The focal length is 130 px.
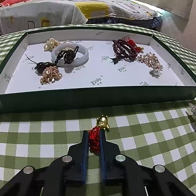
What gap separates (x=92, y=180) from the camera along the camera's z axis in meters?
0.10

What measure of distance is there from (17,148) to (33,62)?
0.16 meters

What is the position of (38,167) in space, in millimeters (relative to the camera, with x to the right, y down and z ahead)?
(-58, 67, 100)

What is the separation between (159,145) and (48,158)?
0.12 m

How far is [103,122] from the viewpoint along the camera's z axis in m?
0.14

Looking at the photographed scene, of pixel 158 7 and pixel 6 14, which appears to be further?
pixel 158 7

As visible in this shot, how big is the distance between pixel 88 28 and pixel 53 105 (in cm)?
21.9

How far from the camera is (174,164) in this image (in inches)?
4.47

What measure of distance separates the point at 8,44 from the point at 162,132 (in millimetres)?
405

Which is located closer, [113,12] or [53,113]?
[53,113]

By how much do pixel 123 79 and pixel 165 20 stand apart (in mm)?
1728

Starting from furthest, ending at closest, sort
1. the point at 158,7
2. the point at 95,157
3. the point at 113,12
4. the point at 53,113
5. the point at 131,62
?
the point at 158,7 > the point at 113,12 > the point at 131,62 > the point at 53,113 > the point at 95,157

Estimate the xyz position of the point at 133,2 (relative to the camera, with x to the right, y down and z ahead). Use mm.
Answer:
(444, -1157, 1176)

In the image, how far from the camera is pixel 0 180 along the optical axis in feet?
0.26

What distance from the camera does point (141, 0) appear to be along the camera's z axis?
4.105 ft

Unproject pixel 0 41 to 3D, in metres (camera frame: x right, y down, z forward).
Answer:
(-0.305, -0.182, 0.283)

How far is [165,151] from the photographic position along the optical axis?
4.91 inches

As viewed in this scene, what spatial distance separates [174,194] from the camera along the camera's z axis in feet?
0.15

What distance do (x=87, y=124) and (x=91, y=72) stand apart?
95mm

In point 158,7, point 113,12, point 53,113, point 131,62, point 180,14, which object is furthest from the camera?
point 158,7

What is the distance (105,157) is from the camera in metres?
0.08

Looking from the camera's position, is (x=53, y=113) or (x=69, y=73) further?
(x=69, y=73)

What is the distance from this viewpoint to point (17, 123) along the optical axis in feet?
0.42
